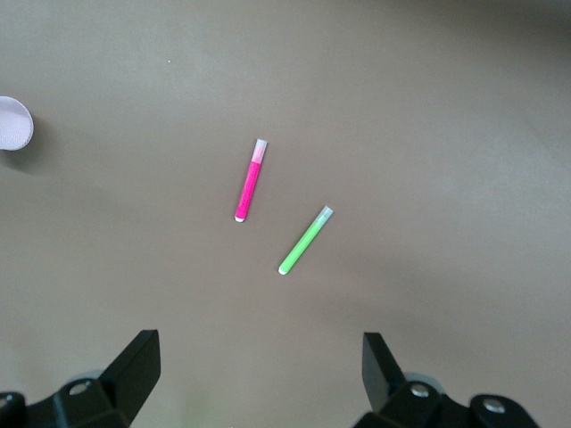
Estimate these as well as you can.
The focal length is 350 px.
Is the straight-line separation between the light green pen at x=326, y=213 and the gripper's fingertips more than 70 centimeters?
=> Nope.
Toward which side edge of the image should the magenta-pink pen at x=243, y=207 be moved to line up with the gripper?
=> Right.
